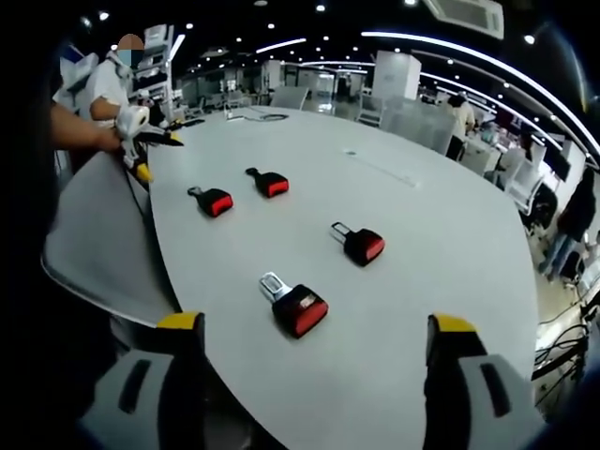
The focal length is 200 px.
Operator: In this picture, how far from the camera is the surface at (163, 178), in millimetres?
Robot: The depth is 464 mm.
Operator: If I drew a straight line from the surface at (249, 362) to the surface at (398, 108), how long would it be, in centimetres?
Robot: Close to 132 cm.
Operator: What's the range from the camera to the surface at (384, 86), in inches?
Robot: Maybe 155 in.
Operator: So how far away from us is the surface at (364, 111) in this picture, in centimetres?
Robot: I'd estimate 299 cm.
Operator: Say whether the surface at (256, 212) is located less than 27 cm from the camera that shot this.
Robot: no
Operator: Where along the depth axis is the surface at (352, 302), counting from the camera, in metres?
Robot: Its depth is about 0.23 m.
